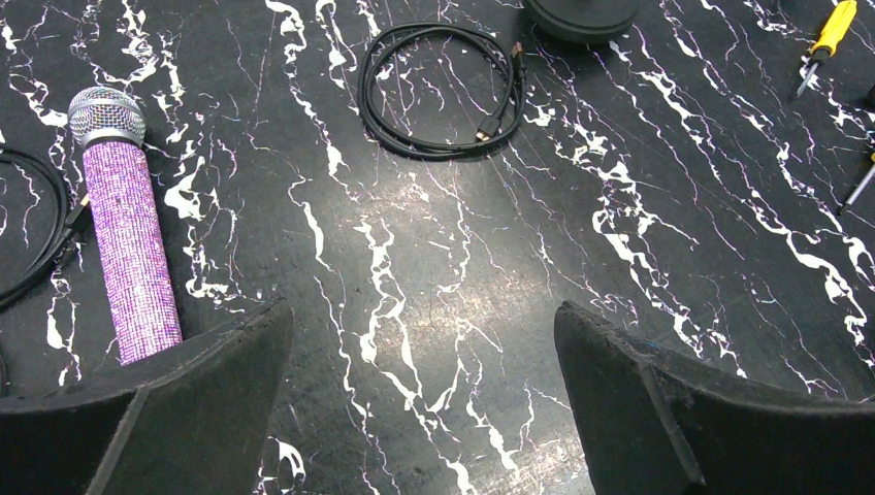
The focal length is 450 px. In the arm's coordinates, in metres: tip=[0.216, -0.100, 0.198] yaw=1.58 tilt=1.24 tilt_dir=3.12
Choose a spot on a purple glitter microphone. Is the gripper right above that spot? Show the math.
Purple glitter microphone: pixel (107, 124)
Spot straight below the gripper: (406, 366)
Error right in the image ≈ -0.227 m
Error up in the image ≈ 0.170 m
Image right, in the arm's axes = (cos(yaw), sin(yaw)) = (cos(1.58), sin(1.58)) = (-0.009, 1.000)
Image up, in the arm's axes = (-sin(yaw), cos(yaw)) = (-1.000, -0.009)
Move = error right · image right + error up · image up = -0.227 · (-0.009, 1.000) + 0.170 · (-1.000, -0.009) = (-0.168, -0.229) m
Goal = tip + move = (0.216, -0.100) + (-0.168, -0.229) = (0.048, -0.329) m
Distance to move = √((-0.168)² + (-0.229)²) = 0.284 m
Lined up (within 0.02 m)? 0.284 ≥ 0.02, so no
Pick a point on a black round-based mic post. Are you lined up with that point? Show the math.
Black round-based mic post: pixel (584, 21)
Spot straight below the gripper: (406, 366)
Error right in the image ≈ 0.160 m
Error up in the image ≈ 0.312 m
Image right, in the arm's axes = (cos(yaw), sin(yaw)) = (cos(1.58), sin(1.58)) = (-0.009, 1.000)
Image up, in the arm's axes = (-sin(yaw), cos(yaw)) = (-1.000, -0.009)
Move = error right · image right + error up · image up = 0.160 · (-0.009, 1.000) + 0.312 · (-1.000, -0.009) = (-0.313, 0.157) m
Goal = tip + move = (0.216, -0.100) + (-0.313, 0.157) = (-0.097, 0.057) m
Distance to move = √((-0.313)² + 0.157²) = 0.350 m
Lined up (within 0.02 m)? 0.350 ≥ 0.02, so no
